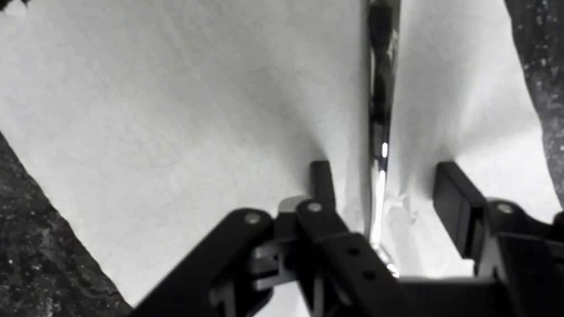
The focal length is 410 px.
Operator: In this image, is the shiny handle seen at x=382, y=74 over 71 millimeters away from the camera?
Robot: yes
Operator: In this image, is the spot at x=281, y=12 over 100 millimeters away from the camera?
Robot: yes
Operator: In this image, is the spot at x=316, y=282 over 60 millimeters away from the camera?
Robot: yes
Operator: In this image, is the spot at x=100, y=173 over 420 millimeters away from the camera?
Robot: no
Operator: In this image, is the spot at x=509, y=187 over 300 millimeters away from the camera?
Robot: no
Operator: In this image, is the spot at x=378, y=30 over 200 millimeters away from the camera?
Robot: no
